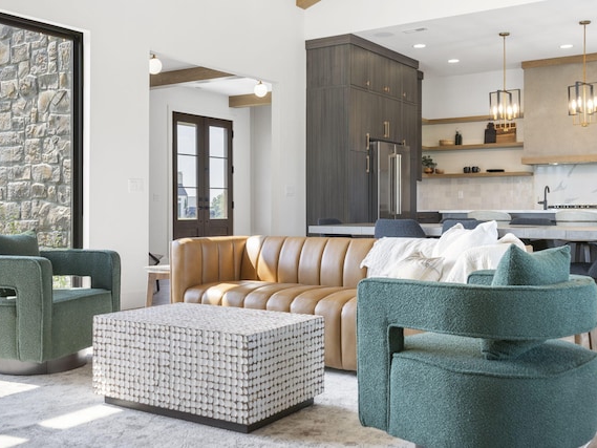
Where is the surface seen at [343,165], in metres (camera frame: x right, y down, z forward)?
(0.53, -0.70, 8.32)

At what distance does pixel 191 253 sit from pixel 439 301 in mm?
2490

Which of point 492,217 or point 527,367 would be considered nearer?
point 527,367

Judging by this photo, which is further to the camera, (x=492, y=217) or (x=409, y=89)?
(x=409, y=89)

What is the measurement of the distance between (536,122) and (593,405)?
7854mm

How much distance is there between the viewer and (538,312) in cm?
216

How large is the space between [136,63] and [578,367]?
4.82 m

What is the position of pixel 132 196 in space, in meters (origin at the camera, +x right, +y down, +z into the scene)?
(-1.43, -0.24, 6.05)

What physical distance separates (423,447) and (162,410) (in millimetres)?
1195

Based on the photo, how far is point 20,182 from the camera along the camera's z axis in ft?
17.5

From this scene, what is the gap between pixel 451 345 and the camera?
2499 millimetres

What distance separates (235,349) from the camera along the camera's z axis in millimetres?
2766

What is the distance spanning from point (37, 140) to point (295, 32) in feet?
12.5

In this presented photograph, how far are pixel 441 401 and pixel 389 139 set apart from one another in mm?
7110

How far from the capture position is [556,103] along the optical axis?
949cm

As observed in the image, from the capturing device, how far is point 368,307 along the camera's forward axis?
7.97ft

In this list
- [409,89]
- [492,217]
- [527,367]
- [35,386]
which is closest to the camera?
[527,367]

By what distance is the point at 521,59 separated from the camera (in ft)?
31.4

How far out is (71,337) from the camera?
3.79 metres

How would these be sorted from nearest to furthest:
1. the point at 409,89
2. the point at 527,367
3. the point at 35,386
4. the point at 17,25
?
the point at 527,367
the point at 35,386
the point at 17,25
the point at 409,89

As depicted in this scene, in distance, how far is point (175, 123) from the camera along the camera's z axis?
1024 centimetres

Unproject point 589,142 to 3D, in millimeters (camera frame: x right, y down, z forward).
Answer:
(3813, -1074, 9264)

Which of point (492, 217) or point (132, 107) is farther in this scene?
point (492, 217)
